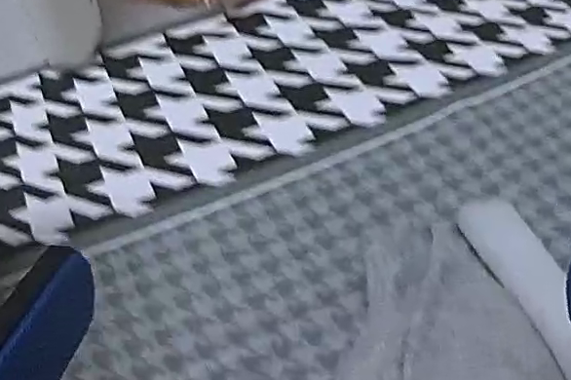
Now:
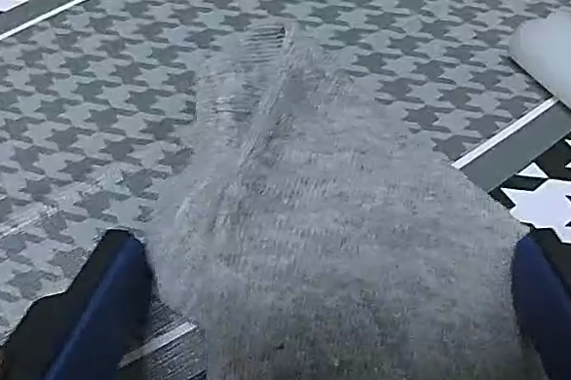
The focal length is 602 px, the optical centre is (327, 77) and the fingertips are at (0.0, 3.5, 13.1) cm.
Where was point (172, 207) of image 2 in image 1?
[367, 347]
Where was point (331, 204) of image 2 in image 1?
[473, 347]
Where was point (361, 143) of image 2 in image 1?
[487, 307]
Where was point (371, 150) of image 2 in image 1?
[494, 311]
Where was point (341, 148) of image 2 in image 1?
[474, 311]
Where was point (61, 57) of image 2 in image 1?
[273, 227]
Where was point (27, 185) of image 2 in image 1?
[260, 321]
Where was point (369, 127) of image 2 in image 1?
[491, 296]
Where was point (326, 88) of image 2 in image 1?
[462, 272]
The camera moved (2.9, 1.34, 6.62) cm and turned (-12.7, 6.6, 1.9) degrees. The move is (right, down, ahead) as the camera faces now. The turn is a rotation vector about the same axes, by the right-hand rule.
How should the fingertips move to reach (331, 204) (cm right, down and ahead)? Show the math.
In image 1: (473, 347)
Lens distortion: too large to triangulate
Depth by eye ~ 11.7 cm
Right of the camera = (x - centre x) * depth / focal length = (331 - 327) * 11.7 / 602 = 0.1 cm
Down from the camera = (y - centre y) * depth / focal length = (204 - 77) * 11.7 / 602 = 2.5 cm
From the fingertips = (right, down, depth) - fingertips = (0.1, 2.5, 11.7) - (0.0, 3.5, 13.1) = (0.1, -1.0, -1.4) cm
Would closing now pinch that exact spot? maybe
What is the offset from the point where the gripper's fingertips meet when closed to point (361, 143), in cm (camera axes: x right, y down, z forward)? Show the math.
In image 1: (487, 307)
Lens distortion: too large to triangulate
Depth by eye ~ 12.9 cm
Right of the camera = (x - centre x) * depth / focal length = (361 - 327) * 12.9 / 602 = 0.7 cm
Down from the camera = (y - centre y) * depth / focal length = (143 - 77) * 12.9 / 602 = 1.4 cm
From the fingertips = (right, down, depth) - fingertips = (0.7, 1.4, 12.9) - (0.0, 3.5, 13.1) = (0.7, -2.1, -0.2) cm
Would closing now pinch that exact spot? no
